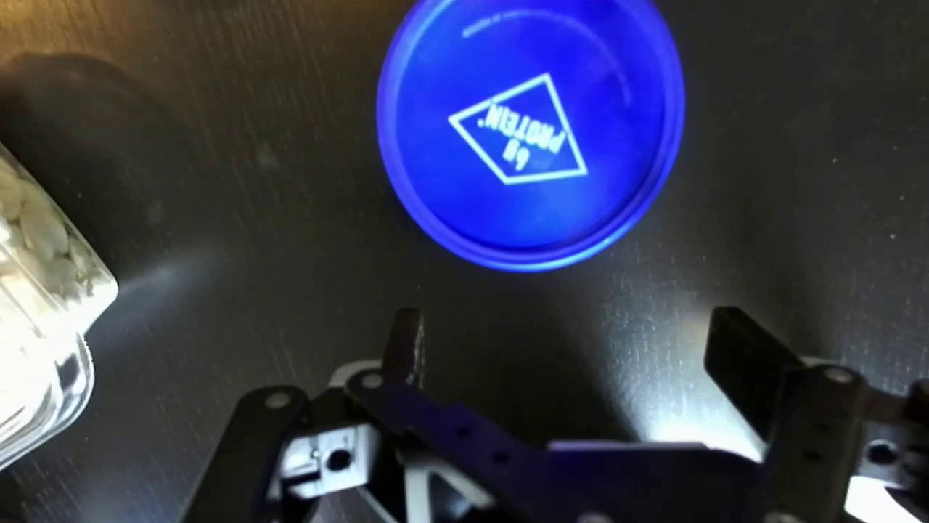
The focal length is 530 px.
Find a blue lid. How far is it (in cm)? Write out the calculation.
Pixel: (530, 93)
Edges: (379, 135), (680, 135)
Apparent span = 680 - 379 = 301 px
True span ≈ 8.6 cm
Distance from the camera = focal length × true span / apparent span = 530 × 8.6 / 301 = 15.1 cm
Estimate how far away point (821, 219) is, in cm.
23.6
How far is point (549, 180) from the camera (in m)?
0.156
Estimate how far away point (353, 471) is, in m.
0.117
